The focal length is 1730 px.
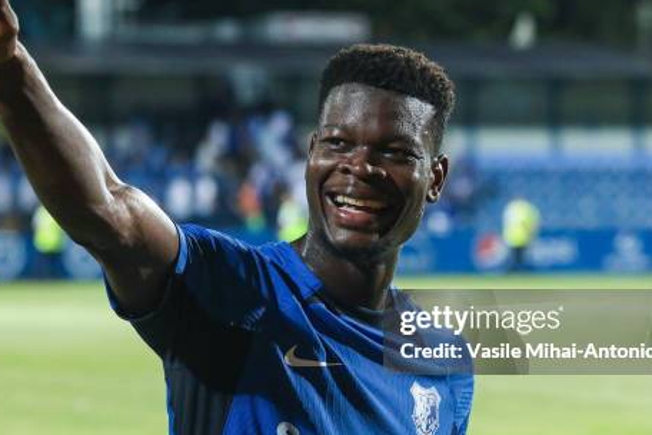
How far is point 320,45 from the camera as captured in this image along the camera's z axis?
156 ft

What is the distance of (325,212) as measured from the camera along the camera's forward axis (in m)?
3.91

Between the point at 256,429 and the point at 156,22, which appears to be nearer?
the point at 256,429

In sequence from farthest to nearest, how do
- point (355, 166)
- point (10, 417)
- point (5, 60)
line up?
point (10, 417), point (355, 166), point (5, 60)

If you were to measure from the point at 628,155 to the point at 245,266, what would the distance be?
149ft

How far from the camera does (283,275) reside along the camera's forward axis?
156 inches

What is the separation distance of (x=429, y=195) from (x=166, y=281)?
0.84 metres

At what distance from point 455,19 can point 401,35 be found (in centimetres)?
279

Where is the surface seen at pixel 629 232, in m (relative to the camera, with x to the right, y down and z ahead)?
(7.00, 0.35, 39.90)

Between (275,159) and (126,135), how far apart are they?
4515 mm

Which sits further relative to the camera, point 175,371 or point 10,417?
point 10,417

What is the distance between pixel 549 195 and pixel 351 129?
3777 centimetres

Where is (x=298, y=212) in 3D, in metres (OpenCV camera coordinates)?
(-0.60, -0.11, 36.87)

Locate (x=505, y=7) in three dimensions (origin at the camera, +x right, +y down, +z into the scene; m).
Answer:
(7.09, -8.27, 68.43)

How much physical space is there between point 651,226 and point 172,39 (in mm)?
18771

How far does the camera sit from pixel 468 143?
46949mm

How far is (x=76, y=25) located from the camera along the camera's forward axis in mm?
46911

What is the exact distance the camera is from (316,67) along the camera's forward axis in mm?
44353

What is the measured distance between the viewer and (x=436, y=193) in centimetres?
425

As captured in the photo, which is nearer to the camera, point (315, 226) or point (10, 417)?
point (315, 226)

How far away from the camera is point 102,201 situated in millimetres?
3489

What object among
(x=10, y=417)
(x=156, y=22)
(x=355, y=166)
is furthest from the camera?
(x=156, y=22)

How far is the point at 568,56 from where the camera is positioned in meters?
49.7
